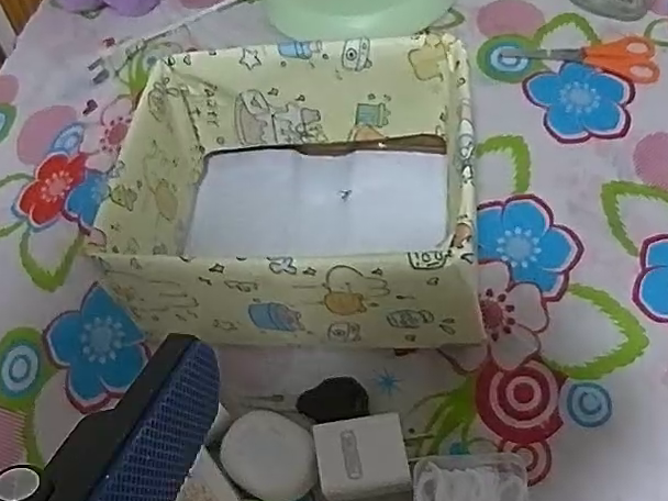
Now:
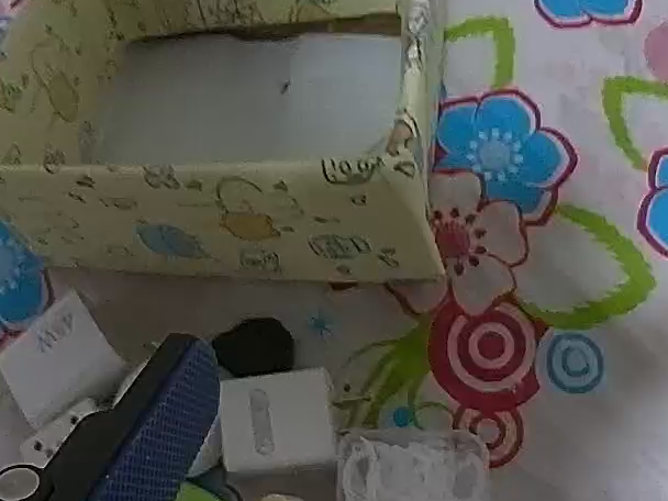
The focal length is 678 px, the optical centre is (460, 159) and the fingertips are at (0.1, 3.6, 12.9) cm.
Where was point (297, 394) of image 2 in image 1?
[378, 433]
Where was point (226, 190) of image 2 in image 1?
[334, 275]
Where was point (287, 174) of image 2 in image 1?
[382, 262]
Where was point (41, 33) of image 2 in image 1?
[148, 146]
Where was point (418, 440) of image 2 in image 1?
[472, 465]
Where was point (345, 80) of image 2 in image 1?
[397, 189]
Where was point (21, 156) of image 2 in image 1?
[137, 247]
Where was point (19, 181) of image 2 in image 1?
[155, 268]
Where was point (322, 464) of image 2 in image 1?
[399, 485]
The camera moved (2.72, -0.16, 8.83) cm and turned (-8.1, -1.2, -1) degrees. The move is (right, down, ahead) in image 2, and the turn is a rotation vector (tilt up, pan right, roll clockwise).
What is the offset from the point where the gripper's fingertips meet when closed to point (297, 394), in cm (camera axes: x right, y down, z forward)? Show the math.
In image 1: (378, 433)
Lens distortion: significant, but it mostly cancels in the depth
Corrected for the turn = (378, 433) rotated by (8.1, 1.2, 1) degrees = (392, 325)
Shift in x = 392 - 297 = 95 px
Pixels from centre = 392 - 460 = -68 px
Depth = (focal length * move right - pixels from centre * move ahead) / shift = (678 * 2.72 - (-68) * 8.83) / 95 = (1844.16 - (-600.44)) / 95 = 2444.6 / 95 = 25.7 cm
Right of the camera ≈ -6.6 cm
Down from the camera ≈ 9.5 cm
Offset = (right, down, depth) - fingertips = (-6.6, 9.5, 25.7) - (0.1, 3.6, 12.9) = (-6.7, 5.9, 12.8) cm
Would closing now pinch that exact spot? no
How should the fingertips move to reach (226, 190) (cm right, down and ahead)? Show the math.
In image 1: (334, 275)
Lens distortion: small
Corrected for the turn = (334, 275) rotated by (8.1, 1.2, 1) degrees = (349, 176)
Shift in x = 349 - 226 = 123 px
Pixels from centre = 349 - 460 = -111 px
Depth = (focal length * move right - pixels from centre * move ahead) / shift = (678 * 2.72 - (-111) * 8.83) / 123 = (1844.16 - (-980.13)) / 123 = 2824.29 / 123 = 23.0 cm
Right of the camera ≈ -8.3 cm
Down from the camera ≈ 1.1 cm
Offset = (right, down, depth) - fingertips = (-8.3, 1.1, 23.0) - (0.1, 3.6, 12.9) = (-8.4, -2.5, 10.1) cm
Would closing now pinch that exact spot? no
